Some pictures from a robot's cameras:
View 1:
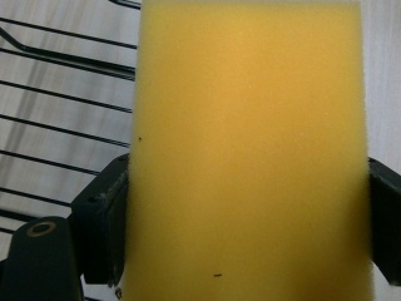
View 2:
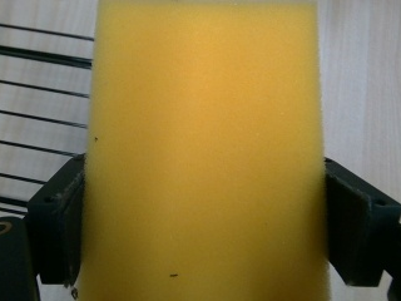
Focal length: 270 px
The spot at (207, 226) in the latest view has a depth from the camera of 72mm.
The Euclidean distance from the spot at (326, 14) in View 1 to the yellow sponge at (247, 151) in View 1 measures 46mm.
